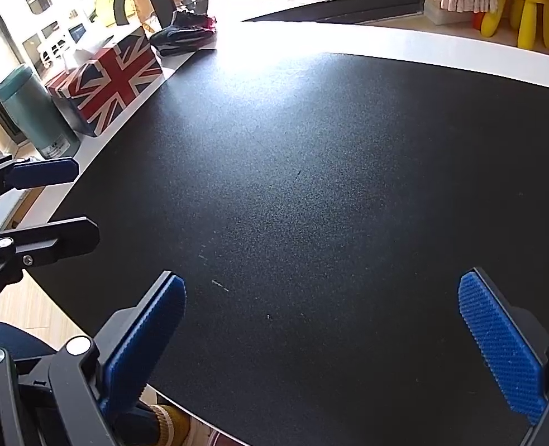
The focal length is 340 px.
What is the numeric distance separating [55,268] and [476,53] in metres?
0.590

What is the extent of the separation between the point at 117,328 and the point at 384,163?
0.892 ft

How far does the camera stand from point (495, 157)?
0.270 metres

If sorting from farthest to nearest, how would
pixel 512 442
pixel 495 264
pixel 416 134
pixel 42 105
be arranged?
pixel 42 105 > pixel 416 134 > pixel 495 264 > pixel 512 442

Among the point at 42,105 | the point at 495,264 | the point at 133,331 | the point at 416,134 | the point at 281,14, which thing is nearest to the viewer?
the point at 133,331

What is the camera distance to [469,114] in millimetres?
307

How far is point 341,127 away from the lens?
1.116 feet

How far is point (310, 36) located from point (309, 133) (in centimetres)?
22.5

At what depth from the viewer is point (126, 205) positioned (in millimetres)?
357

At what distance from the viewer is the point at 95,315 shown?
0.289 metres

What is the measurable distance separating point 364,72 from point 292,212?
217 mm

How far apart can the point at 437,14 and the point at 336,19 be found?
1.475 ft

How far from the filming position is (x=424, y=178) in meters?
0.281

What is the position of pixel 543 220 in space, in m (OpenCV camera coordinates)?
(0.223, 0.005, 0.224)

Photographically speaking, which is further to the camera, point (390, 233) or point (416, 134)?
point (416, 134)

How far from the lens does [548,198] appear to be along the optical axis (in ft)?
0.758

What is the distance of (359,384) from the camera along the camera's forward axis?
20.7cm

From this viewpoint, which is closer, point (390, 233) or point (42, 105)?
point (390, 233)

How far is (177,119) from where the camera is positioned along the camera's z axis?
422 mm

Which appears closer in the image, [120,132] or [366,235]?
[366,235]

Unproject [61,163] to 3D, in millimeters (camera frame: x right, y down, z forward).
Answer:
(-157, -37, 214)

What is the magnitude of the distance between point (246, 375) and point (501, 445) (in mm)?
183

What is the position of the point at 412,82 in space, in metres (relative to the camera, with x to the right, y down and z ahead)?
(0.160, -0.163, 0.354)
